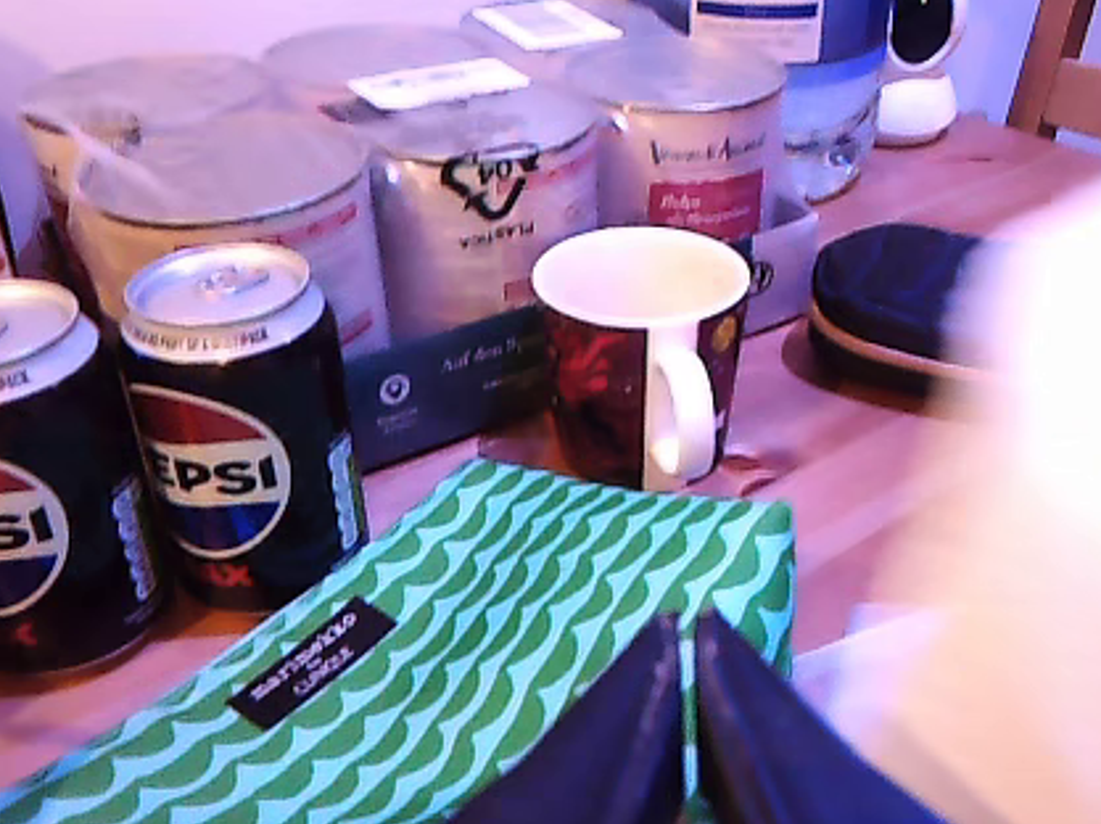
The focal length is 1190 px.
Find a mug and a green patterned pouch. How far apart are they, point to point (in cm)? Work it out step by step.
Mug: pixel (642, 302), depth ≈ 44.5 cm
Green patterned pouch: pixel (397, 690), depth ≈ 35.7 cm
Offset in the image plane ≈ 14.3 cm
Depth offset = 44.5 − 35.7 = 8.8 cm
Straight-line distance = √(offset in the image plane² + depth offset²) = √(14.3² + 8.8²) = 16.8 cm
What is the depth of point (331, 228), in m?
0.427
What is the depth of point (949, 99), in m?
0.790
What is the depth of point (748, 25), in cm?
63.5
